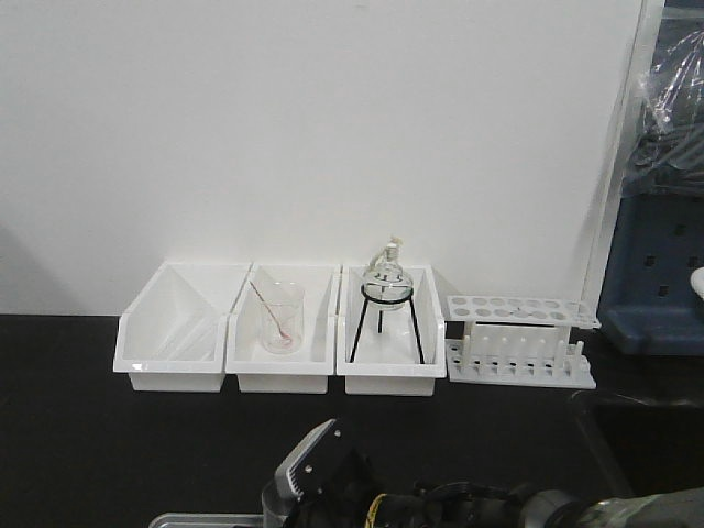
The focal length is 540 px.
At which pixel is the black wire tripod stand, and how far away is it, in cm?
(409, 299), 95.9 cm
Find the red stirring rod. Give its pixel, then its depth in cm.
(286, 336), 92.1 cm
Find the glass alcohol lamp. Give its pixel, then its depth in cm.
(385, 288), 83.2 cm
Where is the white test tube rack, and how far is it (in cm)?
(513, 340), 86.4 cm
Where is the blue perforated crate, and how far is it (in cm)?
(650, 304), 93.0 cm
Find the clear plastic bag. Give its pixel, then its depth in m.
(667, 157), 0.762 m
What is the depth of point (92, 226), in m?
0.942
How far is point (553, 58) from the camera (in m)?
0.806
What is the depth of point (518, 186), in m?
0.883
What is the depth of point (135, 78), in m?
0.838
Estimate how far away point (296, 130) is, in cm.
85.9
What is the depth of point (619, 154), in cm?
84.1
